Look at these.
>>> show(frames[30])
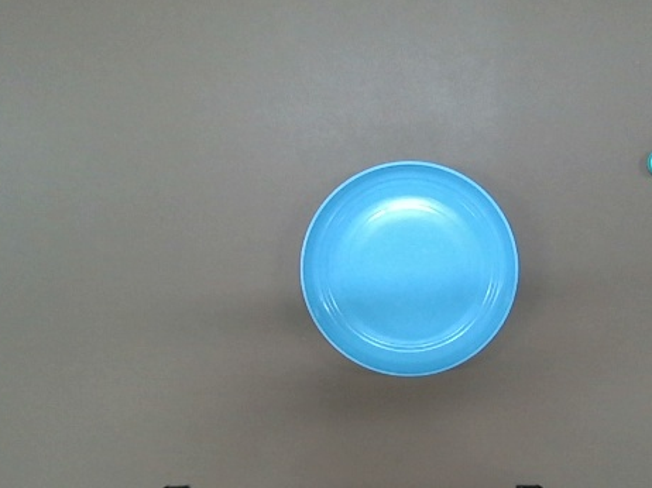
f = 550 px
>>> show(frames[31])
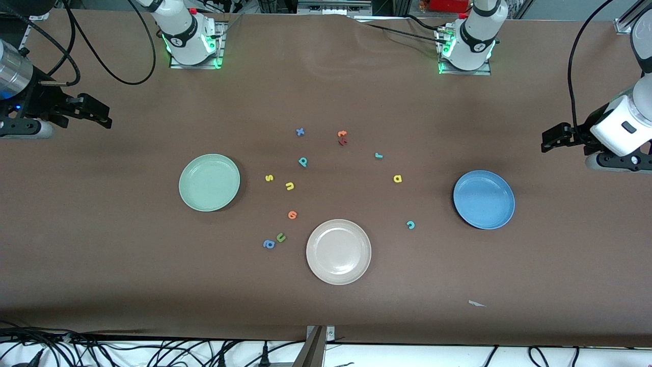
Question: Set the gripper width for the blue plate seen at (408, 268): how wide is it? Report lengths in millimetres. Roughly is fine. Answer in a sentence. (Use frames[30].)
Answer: The real width of the blue plate seen at (408, 268) is roughly 199mm.

